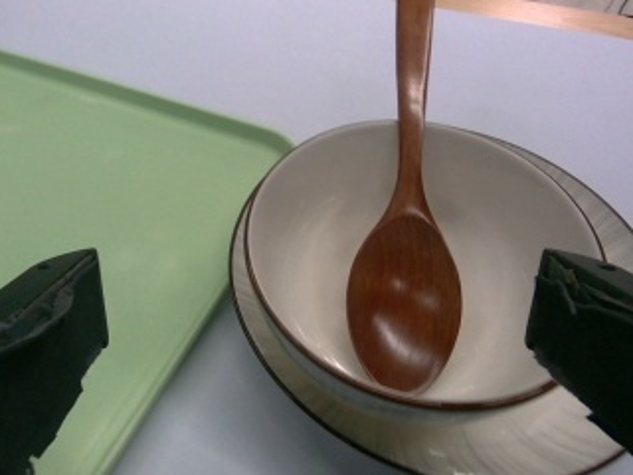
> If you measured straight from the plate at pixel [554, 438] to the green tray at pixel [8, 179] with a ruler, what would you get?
Around 30.8cm, point to point.
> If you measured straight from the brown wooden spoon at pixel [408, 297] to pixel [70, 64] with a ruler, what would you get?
Around 33.5cm, point to point.
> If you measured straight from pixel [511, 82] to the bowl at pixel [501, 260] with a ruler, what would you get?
Around 20.9cm, point to point.
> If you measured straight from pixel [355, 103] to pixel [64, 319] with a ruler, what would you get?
Around 27.5cm, point to point.
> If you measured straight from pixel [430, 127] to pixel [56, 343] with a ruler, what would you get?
Around 15.6cm, point to point.
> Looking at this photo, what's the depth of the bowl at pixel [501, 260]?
The depth is 18.3cm.
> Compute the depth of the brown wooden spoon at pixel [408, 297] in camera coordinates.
I'd say 16.5cm.
